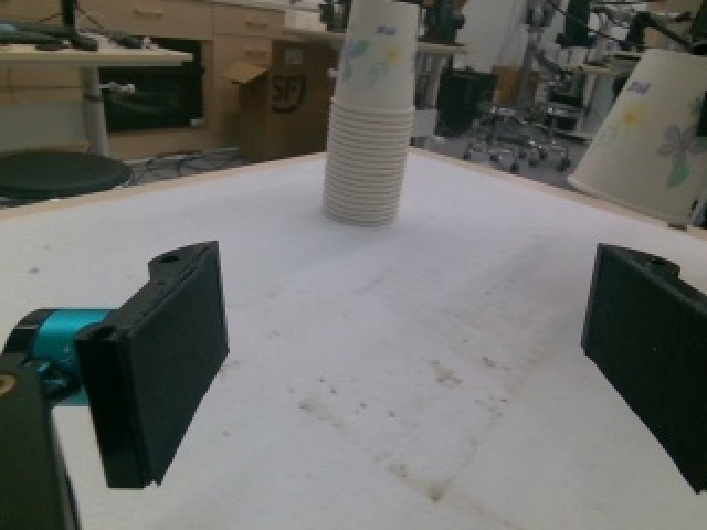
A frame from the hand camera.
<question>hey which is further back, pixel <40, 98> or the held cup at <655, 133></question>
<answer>That would be pixel <40, 98>.</answer>
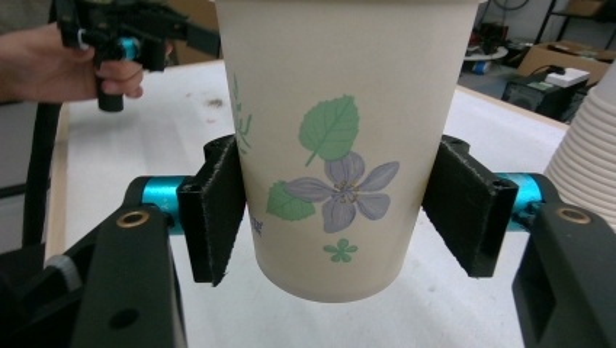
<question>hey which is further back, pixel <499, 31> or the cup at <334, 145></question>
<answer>That would be pixel <499, 31>.</answer>
